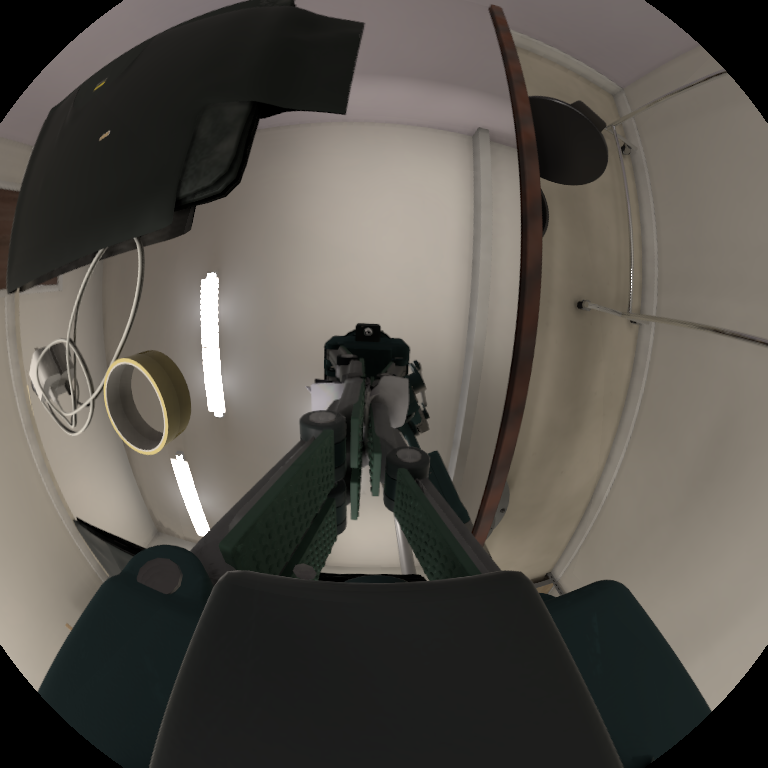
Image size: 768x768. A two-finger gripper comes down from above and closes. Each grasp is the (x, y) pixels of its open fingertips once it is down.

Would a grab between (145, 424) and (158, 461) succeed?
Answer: Yes

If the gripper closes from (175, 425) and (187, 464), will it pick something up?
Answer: No

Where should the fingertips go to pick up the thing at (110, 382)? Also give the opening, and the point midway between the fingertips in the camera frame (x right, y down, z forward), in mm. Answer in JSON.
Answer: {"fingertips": [[154, 428], [169, 457]], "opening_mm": 29, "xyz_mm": [-195, 52, 188]}

